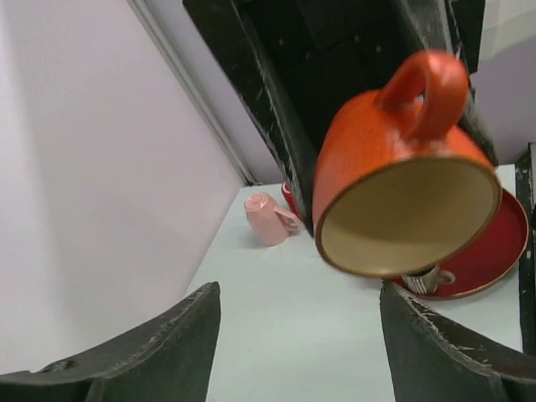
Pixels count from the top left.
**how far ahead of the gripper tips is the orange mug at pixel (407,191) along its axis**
approximately 2.3 cm

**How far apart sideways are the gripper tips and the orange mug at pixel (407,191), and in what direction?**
right 3.9 cm

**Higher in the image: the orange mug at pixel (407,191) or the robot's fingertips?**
the orange mug at pixel (407,191)

